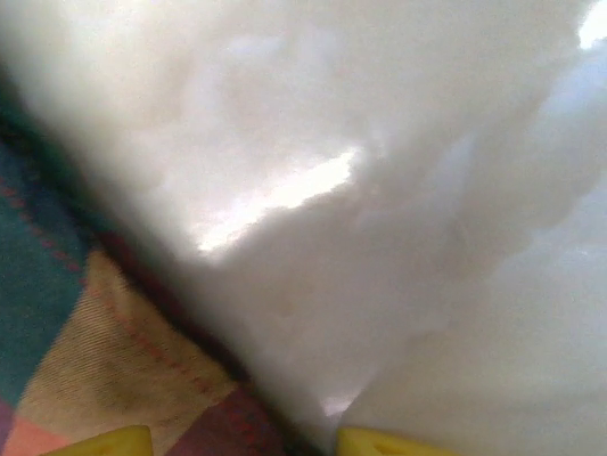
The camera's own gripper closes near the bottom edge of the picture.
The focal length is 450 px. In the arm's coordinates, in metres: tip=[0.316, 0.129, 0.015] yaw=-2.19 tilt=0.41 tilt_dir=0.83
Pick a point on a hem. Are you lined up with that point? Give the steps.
Hem: at (185, 349)
Spot straight below the gripper: (252, 435)
Error right in the picture ≈ -0.016 m
Error up in the picture ≈ 0.017 m
Picture right, in the arm's axes = (cos(yaw), sin(yaw)) = (cos(-2.19), sin(-2.19)) = (-0.580, -0.814)
Picture up, in the arm's axes = (-sin(yaw), cos(yaw)) = (0.814, -0.580)
Move = error right × picture right + error up × picture up = -0.016 × (-0.580, -0.814) + 0.017 × (0.814, -0.580) = (0.023, 0.003) m
New position = tip + move = (0.316, 0.129) + (0.023, 0.003) = (0.339, 0.132) m
Length of the move = √(0.023² + 0.003²) = 0.023 m
Lined up (within 0.02 m)? 0.023 ≥ 0.02, so no
